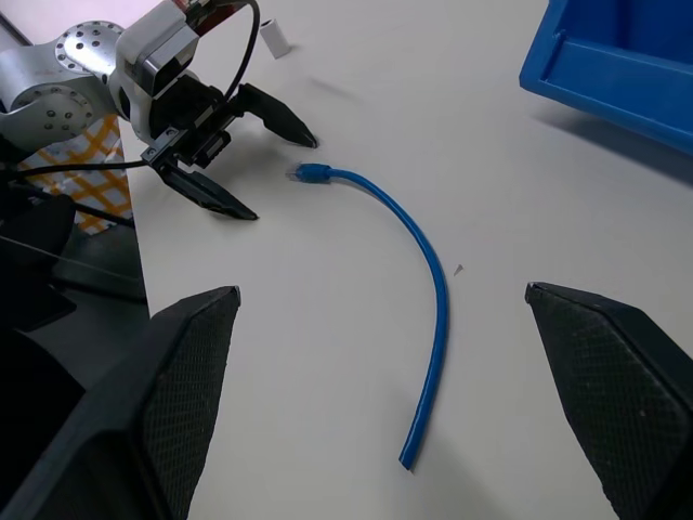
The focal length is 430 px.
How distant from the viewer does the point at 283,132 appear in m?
0.339

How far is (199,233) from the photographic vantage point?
32.6cm

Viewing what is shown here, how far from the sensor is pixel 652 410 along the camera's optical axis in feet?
0.203

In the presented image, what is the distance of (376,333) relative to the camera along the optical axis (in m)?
0.214

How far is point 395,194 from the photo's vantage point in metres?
0.261

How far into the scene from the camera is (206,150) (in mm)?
320

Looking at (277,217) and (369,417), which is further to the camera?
(277,217)

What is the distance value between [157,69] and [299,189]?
11.6cm

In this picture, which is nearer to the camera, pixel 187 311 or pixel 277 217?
pixel 187 311

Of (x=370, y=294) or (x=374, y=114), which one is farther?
(x=374, y=114)

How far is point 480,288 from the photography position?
19.9 centimetres

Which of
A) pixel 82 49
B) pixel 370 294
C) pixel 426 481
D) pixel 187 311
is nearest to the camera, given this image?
pixel 187 311

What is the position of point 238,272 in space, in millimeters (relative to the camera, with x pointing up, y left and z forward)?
(-8, 68, 282)

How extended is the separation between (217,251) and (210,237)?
19 millimetres

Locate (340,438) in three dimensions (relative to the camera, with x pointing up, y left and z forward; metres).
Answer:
(-0.080, 0.000, 0.191)

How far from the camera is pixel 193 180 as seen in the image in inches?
12.29

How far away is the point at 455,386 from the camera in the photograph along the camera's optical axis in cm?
18.1

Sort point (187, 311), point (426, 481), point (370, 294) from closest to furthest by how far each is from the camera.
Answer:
point (187, 311)
point (426, 481)
point (370, 294)

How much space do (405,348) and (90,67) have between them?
0.309 metres

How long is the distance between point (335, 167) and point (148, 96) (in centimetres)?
12.9

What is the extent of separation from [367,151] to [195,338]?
244 mm

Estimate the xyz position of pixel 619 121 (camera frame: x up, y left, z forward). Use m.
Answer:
(0.062, -0.125, 0.189)
